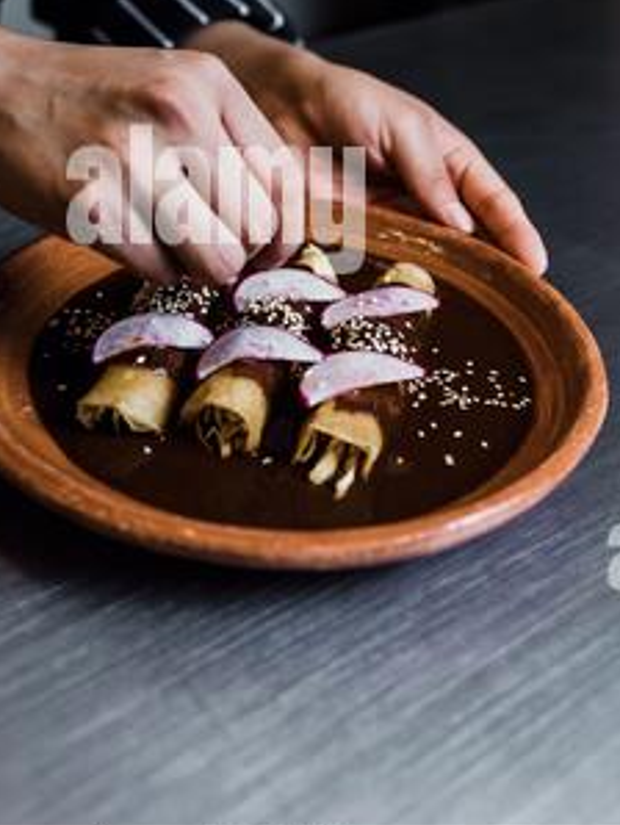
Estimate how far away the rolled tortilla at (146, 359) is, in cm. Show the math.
Edge pixels: (184, 283), (109, 430)
Physical span: about 9.2 cm
Span in the image = sqrt((184 - 109)^2 + (430 - 283)^2) = 165 px
Focal length: about 1310 px
Depth = focal length * physical span / span in the image = 1310 * 9.2 / 165 = 73.0 cm
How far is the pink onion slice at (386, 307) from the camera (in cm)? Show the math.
Edge pixels: (320, 316), (436, 297)
Physical span: about 7.4 cm
Span in the image = sqrt((436 - 320)^2 + (316 - 297)^2) = 118 px
Depth = focal length * physical span / span in the image = 1310 * 7.4 / 118 = 82.2 cm
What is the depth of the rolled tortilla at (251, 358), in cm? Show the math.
Edge pixels: (318, 247), (210, 447)
Physical span: about 12.6 cm
Span in the image = sqrt((318 - 210)^2 + (447 - 247)^2) = 227 px
Depth = focal length * physical span / span in the image = 1310 * 12.6 / 227 = 72.7 cm
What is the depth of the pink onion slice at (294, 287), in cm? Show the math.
Edge pixels: (233, 300), (342, 290)
Physical span: about 7.0 cm
Span in the image = sqrt((342 - 233)^2 + (300 - 290)^2) = 109 px
Depth = focal length * physical span / span in the image = 1310 * 7.0 / 109 = 84.1 cm
